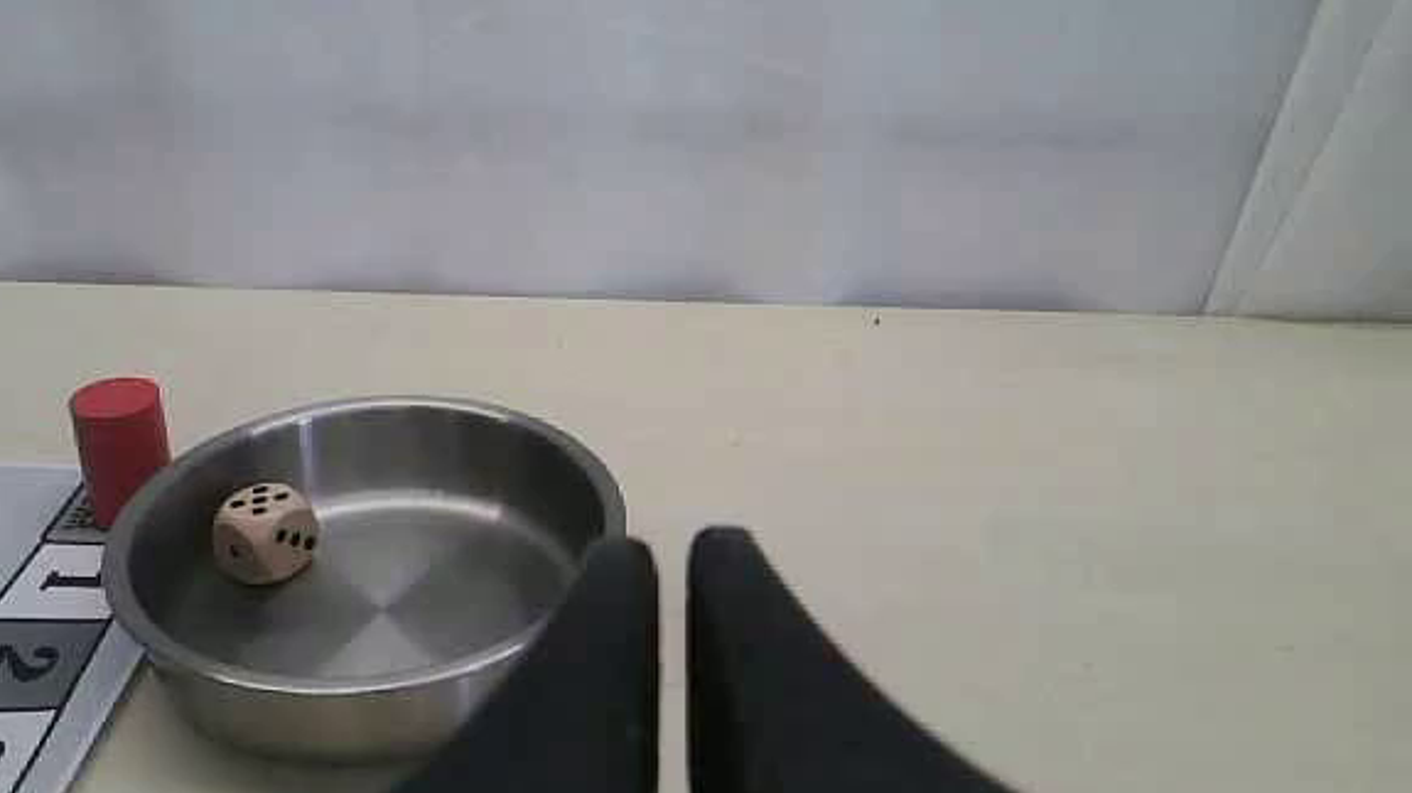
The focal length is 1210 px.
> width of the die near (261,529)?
39 mm
